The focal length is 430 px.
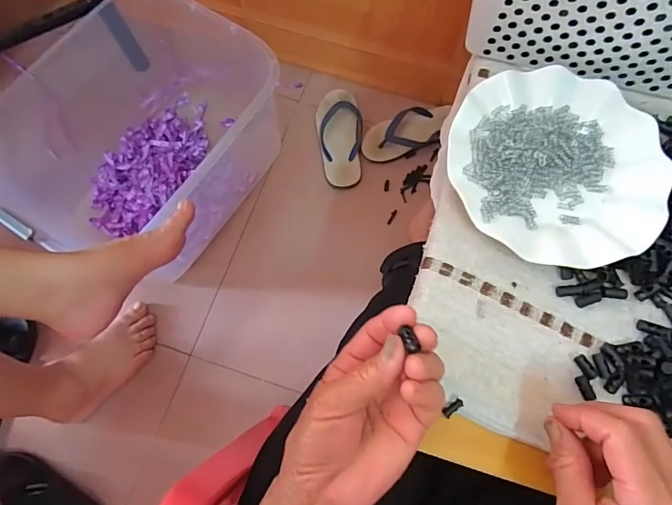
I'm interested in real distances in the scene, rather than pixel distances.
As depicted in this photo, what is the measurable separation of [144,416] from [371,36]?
85.2 cm

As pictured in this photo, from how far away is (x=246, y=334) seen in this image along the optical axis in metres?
0.905

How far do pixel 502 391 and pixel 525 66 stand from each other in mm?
299

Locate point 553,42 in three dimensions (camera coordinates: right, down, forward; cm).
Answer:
(19.1, -18.5, 36.9)

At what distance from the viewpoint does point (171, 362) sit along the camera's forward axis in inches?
31.88

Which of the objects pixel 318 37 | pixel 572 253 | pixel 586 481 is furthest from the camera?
pixel 318 37

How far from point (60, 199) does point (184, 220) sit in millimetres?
400

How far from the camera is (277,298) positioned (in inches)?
36.77

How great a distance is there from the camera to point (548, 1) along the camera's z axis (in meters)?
0.334

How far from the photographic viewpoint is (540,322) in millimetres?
337

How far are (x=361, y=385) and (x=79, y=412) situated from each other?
69.2cm

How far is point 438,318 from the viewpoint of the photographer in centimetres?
33.6

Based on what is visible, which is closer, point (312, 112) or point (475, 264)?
point (475, 264)

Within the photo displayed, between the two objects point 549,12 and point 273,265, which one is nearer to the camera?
point 549,12

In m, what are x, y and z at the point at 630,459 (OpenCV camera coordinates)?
(0.161, 0.113, 0.229)

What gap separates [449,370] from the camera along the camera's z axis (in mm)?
328

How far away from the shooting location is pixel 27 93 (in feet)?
2.709

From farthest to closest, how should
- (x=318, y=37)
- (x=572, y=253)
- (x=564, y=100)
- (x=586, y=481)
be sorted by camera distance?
(x=318, y=37), (x=564, y=100), (x=572, y=253), (x=586, y=481)

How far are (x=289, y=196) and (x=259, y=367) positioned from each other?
1.191 feet

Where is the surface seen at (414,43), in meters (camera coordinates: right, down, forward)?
(0.163, -0.430, 0.874)

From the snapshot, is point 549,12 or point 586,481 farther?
point 549,12

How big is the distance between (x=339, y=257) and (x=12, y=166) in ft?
2.015

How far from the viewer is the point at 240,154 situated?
2.929 feet
